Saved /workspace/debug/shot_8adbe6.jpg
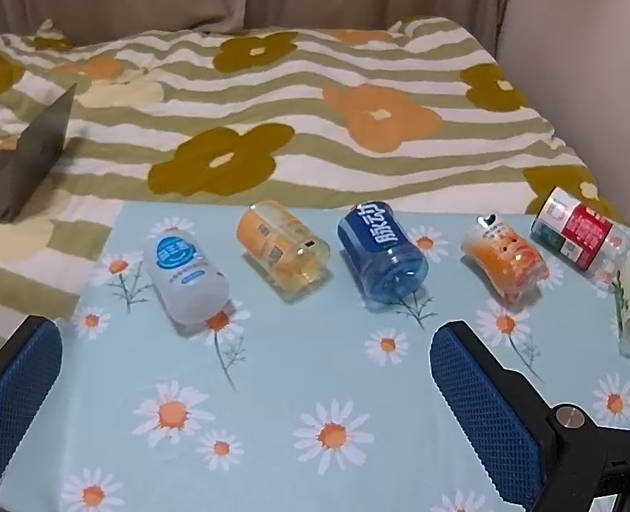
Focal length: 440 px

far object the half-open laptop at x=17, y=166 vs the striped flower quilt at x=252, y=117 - The striped flower quilt
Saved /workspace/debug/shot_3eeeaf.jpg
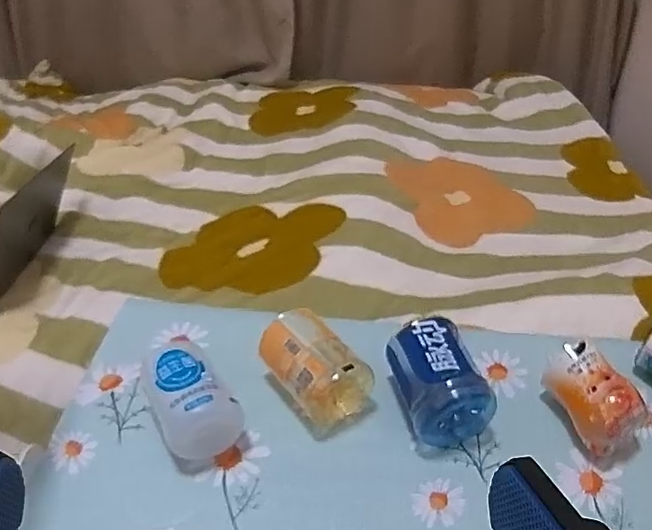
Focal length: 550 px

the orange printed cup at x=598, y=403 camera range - 38.0 cm
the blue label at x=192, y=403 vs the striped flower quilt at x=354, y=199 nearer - The blue label
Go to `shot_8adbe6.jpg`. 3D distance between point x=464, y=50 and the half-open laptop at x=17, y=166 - 127.3 cm
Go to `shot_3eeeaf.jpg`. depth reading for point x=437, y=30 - 150.1 cm
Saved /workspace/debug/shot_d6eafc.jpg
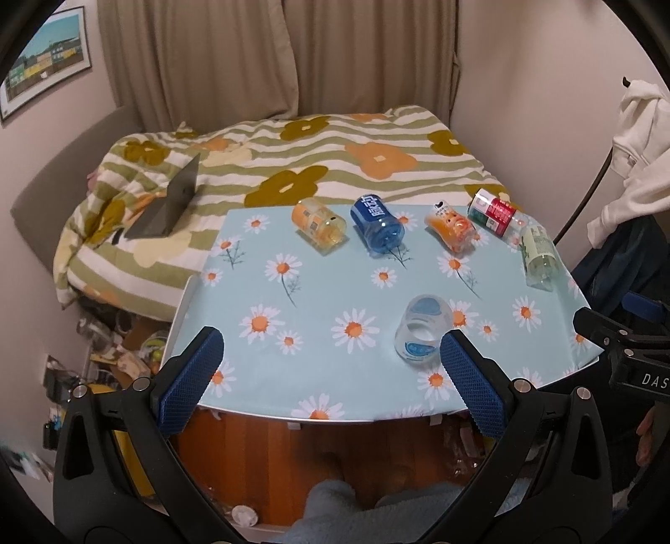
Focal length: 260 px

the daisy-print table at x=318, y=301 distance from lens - 37.4 cm
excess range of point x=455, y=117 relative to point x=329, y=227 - 89.9 cm
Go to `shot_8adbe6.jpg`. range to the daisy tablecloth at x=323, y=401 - 36.3 cm
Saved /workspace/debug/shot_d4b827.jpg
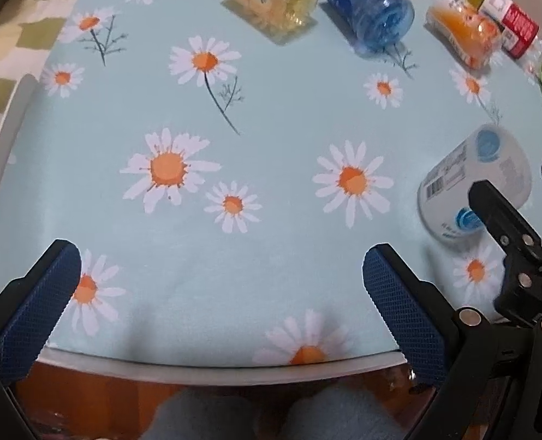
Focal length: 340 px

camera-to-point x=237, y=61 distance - 26.1 cm
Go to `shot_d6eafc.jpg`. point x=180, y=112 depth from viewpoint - 133.2 cm
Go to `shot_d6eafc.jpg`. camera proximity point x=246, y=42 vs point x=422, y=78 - Point x=246, y=42
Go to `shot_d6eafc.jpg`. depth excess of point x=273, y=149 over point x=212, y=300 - 73.6 cm
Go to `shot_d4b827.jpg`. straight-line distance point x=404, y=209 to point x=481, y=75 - 22.4 cm
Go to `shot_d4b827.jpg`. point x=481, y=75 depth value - 31.5 cm
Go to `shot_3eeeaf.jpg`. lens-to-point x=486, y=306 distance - 71.7 cm
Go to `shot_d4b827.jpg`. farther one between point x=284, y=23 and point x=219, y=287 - Point x=284, y=23
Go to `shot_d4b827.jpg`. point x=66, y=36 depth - 24.0 cm
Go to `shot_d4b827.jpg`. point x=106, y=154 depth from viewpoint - 21.7 cm
